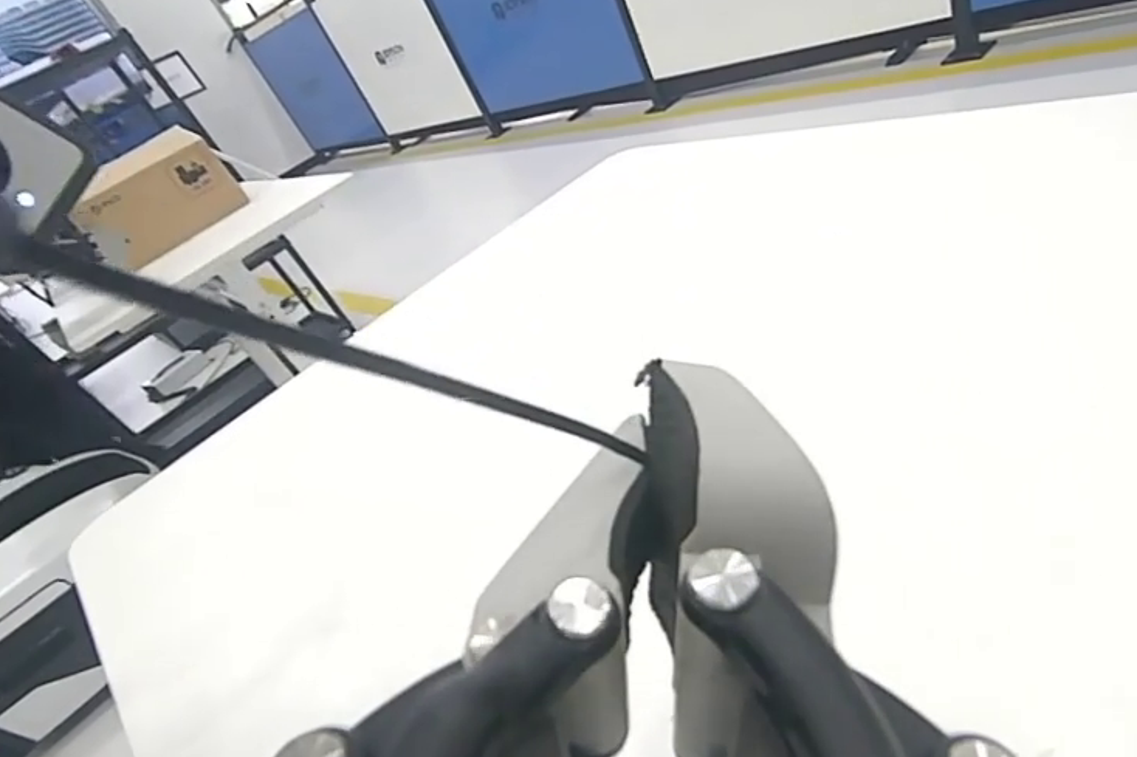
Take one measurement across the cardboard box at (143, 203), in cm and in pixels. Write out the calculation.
Actual size ~ 28.6 cm
Endpoints: (91, 235), (219, 159)
Size in the image = sqrt((219 - 91)**2 + (235 - 159)**2) = 149 px
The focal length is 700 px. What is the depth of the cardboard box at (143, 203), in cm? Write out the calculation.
Depth = focal length * actual size / size in the image = 700 * 28.6 / 149 = 134.4 cm
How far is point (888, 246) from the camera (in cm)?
38.6
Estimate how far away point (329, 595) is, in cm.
33.1
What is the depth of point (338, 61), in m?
4.015
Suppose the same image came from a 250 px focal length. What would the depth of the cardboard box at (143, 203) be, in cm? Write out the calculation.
Depth = focal length * actual size / size in the image = 250 * 28.6 / 149 = 48.0 cm
